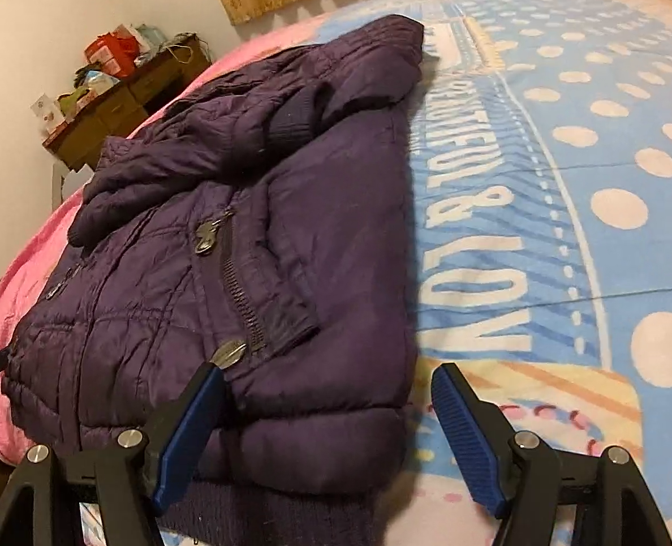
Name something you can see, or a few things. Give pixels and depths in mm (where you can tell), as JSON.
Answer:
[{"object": "ribbed hem", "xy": [278, 526], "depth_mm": 88}, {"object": "blue dotted sheet", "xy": [633, 169]}]

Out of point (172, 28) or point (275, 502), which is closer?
point (275, 502)

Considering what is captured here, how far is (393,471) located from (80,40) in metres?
2.676

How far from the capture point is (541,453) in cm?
6.2

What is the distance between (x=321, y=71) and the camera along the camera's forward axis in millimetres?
268

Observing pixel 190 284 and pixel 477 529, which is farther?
pixel 190 284

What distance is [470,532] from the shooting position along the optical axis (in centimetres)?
7.3

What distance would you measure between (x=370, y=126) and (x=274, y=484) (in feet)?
0.639

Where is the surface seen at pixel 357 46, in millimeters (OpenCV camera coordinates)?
(21, -211, 274)

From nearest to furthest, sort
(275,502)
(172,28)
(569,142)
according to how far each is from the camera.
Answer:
(275,502), (569,142), (172,28)

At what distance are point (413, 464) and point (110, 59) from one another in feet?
7.994

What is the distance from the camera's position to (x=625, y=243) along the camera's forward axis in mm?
103

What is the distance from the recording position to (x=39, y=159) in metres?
1.358

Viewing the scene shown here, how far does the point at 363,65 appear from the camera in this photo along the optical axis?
234 millimetres

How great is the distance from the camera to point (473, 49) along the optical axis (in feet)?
0.927

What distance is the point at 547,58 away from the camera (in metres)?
0.222

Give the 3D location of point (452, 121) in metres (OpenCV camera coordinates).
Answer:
(0.075, -0.097, 0.200)

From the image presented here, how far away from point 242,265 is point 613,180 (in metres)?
0.183
